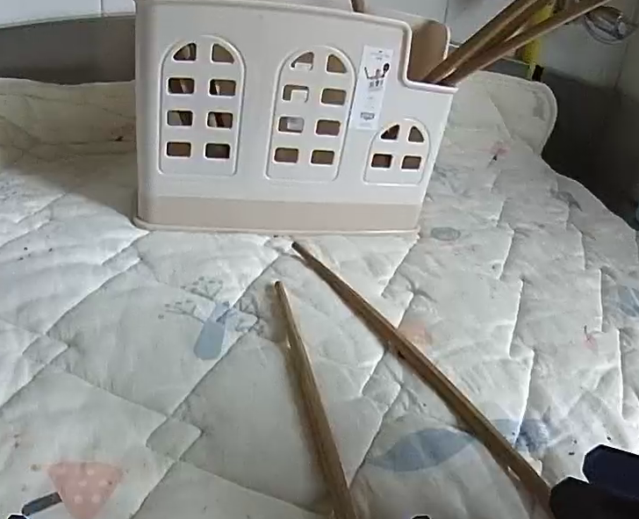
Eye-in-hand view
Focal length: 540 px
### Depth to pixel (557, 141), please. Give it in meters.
Looks like 0.640 meters.

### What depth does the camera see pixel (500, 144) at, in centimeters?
Maybe 58.4 centimeters.

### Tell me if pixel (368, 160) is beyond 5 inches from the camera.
yes

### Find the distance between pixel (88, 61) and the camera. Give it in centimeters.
Maybe 37.7 centimeters.

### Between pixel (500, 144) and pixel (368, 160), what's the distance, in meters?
I get 0.316 meters.

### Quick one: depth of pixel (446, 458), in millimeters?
It's 209 millimeters away.

